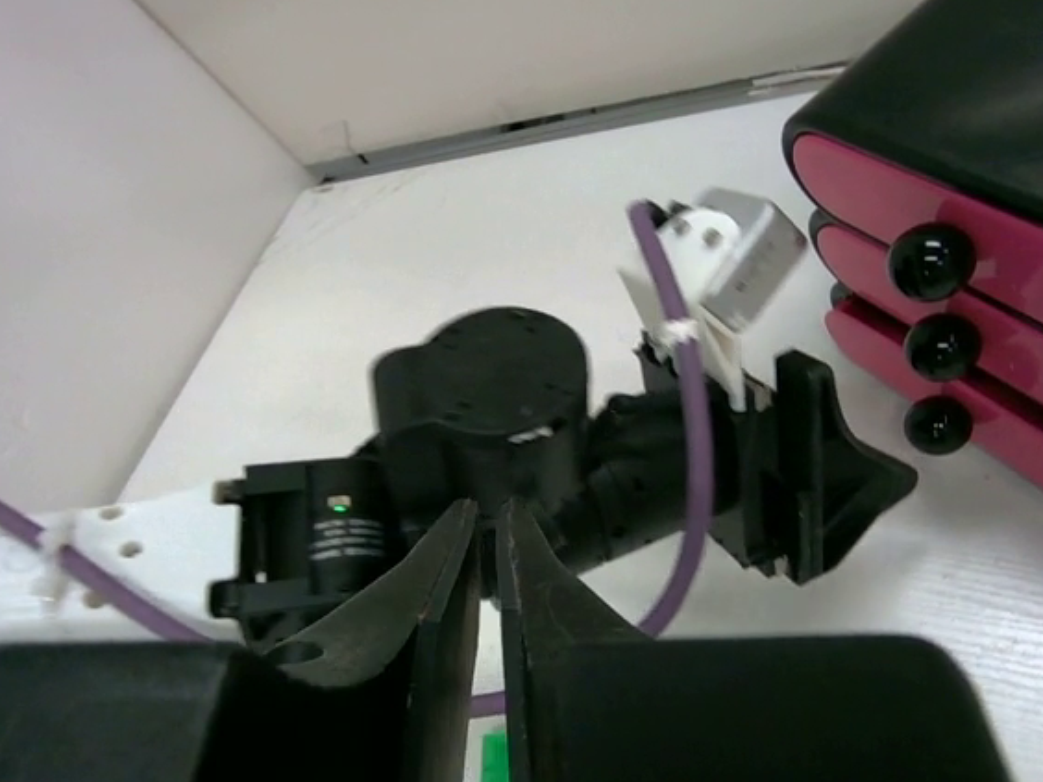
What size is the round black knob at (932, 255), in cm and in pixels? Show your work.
Real size ≈ 2.7 cm
Edges: (932, 224), (932, 300)
Size in the image = 300 - 224 = 76 px
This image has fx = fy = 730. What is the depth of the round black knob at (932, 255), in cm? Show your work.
Distance from the camera = focal length · real size / size in the image = 730 · 2.7 / 76 = 25.9 cm
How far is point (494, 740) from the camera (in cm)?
42.3
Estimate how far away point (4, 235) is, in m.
0.715
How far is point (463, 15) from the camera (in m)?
0.678
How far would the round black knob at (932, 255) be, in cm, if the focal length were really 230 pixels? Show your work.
Distance from the camera = focal length · real size / size in the image = 230 · 2.7 / 76 = 8.2 cm
